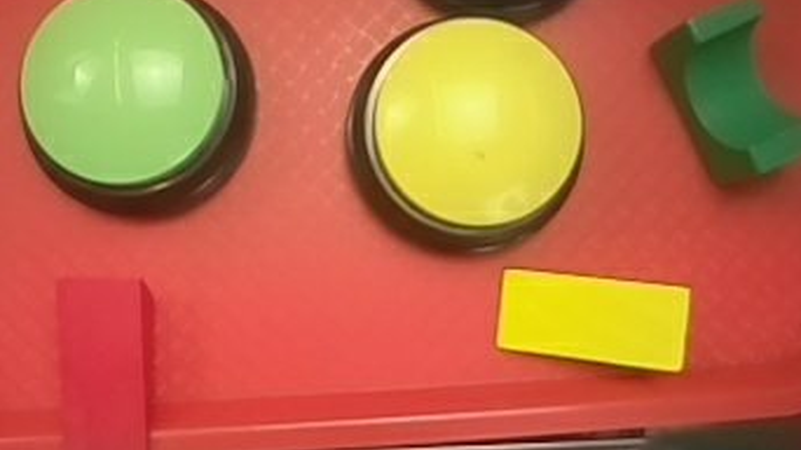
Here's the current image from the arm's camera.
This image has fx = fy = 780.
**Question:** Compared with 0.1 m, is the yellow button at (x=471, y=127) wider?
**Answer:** nope

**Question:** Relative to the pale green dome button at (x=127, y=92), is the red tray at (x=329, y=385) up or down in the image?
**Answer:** down

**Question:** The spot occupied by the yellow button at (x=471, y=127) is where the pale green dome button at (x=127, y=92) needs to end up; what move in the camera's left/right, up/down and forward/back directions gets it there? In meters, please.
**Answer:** right: 0.118 m, down: 0.013 m, back: 0.001 m

